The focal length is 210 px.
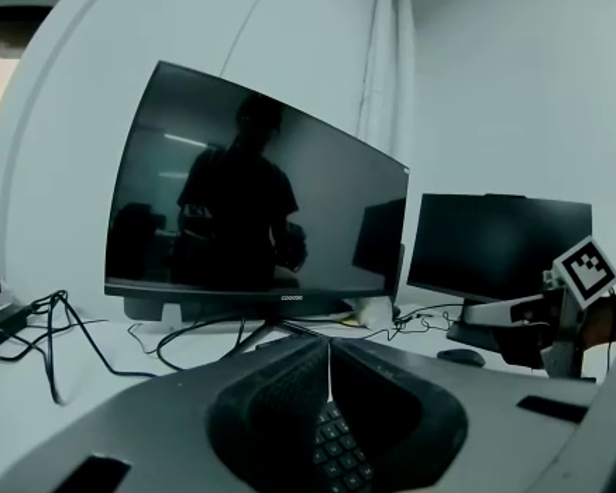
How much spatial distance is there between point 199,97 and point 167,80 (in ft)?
0.199

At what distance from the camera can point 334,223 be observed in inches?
17.08

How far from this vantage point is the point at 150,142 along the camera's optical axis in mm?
257

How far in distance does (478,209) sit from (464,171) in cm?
43.8

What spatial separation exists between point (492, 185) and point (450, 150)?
28.2 cm

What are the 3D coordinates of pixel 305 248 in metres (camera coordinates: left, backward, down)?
(0.006, -0.406, 0.004)

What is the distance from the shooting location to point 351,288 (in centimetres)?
47.5

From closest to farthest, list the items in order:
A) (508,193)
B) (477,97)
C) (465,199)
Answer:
(465,199) < (508,193) < (477,97)

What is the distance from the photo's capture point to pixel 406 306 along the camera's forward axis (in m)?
0.827

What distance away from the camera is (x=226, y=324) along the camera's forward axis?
1.486ft

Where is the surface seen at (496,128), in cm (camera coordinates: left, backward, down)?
(-87.7, -69.6, -54.9)

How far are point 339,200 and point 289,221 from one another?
121 mm

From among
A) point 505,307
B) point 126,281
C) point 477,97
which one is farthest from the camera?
point 477,97

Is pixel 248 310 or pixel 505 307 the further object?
pixel 248 310

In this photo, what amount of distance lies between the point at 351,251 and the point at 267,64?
2.066 feet

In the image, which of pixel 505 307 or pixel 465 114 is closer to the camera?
pixel 505 307

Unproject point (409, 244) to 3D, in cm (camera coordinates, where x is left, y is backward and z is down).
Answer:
(-49.4, -97.0, -0.8)

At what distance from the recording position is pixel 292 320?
0.520m

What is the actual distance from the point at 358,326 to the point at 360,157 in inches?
17.23

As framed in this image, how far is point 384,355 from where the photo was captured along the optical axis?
7.7 cm

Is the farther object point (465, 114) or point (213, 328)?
point (465, 114)

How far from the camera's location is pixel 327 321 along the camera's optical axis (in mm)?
556

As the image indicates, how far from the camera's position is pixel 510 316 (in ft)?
0.542
